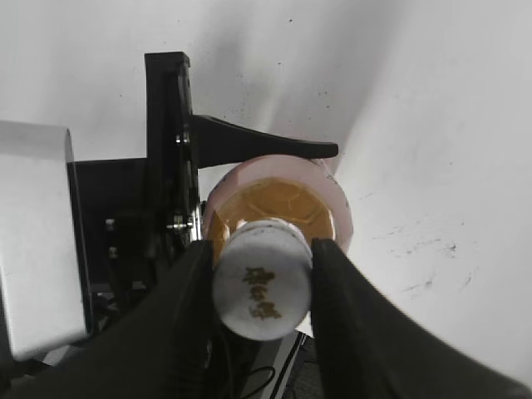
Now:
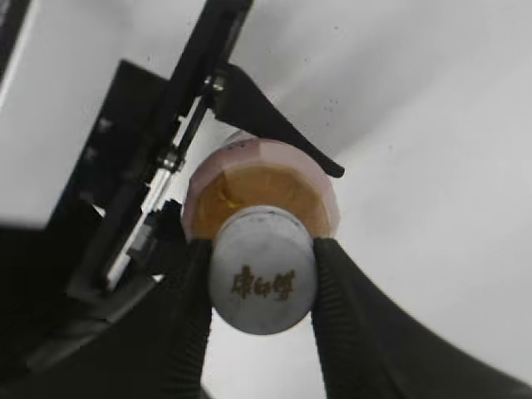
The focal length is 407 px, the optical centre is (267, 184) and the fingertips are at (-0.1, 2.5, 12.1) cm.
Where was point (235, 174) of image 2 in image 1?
[223, 208]
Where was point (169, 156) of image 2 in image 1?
[177, 219]
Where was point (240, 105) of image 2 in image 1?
[214, 146]
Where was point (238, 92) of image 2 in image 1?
[205, 137]
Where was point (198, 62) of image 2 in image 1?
[163, 129]
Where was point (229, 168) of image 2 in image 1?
[218, 205]
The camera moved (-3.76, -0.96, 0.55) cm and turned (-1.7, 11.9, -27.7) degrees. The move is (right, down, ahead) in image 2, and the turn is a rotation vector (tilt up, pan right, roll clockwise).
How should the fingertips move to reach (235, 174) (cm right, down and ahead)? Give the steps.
Same point in image 1: (223, 208)
Lens distortion: small
Without the rotation = (223, 208) rotated by (1.7, -11.9, 27.7) degrees = (134, 152)
Shift in x = 134 - 235 = -101 px
Pixels from centre = 134 - 267 = -133 px
Depth = (focal length · move right - pixels from centre · move ahead) / shift = (407 · (-3.76) - (-133) · 0.55) / (-101) = (-1530.32 - (-73.15)) / (-101) = -1457.17 / (-101) = 14.4 cm
Right of the camera = (x - centre x) · depth / focal length = (235 - 267) · 14.4 / 407 = -1.1 cm
Down from the camera = (y - centre y) · depth / focal length = (174 - 184) · 14.4 / 407 = -0.4 cm
From the fingertips = (right, down, depth) - fingertips = (-1.1, -0.4, 14.4) - (-0.1, 2.5, 12.1) = (-1.0, -2.9, 2.3) cm
Between the fingers? no
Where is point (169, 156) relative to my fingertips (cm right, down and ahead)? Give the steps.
Same point in image 1: (177, 219)
Lens distortion: small
Without the rotation = (177, 219) rotated by (1.7, -11.9, 27.7) degrees = (82, 139)
Shift in x = 82 - 169 = -87 px
Pixels from centre = 82 - 267 = -185 px
Depth = (focal length · move right - pixels from centre · move ahead) / shift = (407 · (-3.76) - (-185) · 0.55) / (-87) = (-1530.32 - (-101.75)) / (-87) = -1428.57 / (-87) = 16.4 cm
Right of the camera = (x - centre x) · depth / focal length = (169 - 267) · 16.4 / 407 = -3.9 cm
Down from the camera = (y - centre y) · depth / focal length = (156 - 184) · 16.4 / 407 = -1.1 cm
From the fingertips = (right, down, depth) - fingertips = (-3.9, -1.1, 16.4) - (-0.1, 2.5, 12.1) = (-3.8, -3.6, 4.3) cm
Between the fingers? no
